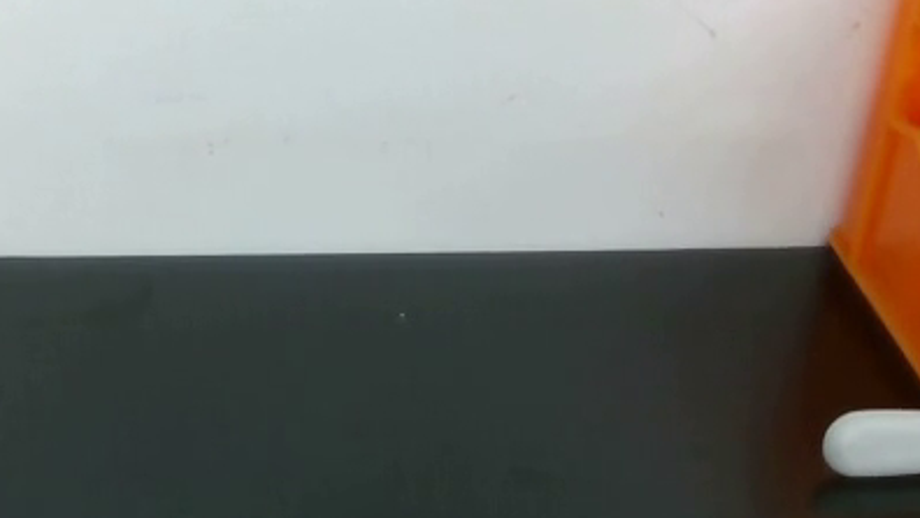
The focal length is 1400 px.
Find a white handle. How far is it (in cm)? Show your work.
Location: (867, 442)
Endpoints: (916, 412), (916, 472)
Size in pixels = 472 - 412 = 60 px
Physical size ~ 1.9 cm
Depth = focal length * physical size / size in pixels = 1400 * 1.9 / 60 = 44.3 cm
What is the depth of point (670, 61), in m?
0.526
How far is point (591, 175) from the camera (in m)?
0.554
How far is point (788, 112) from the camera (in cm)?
53.9
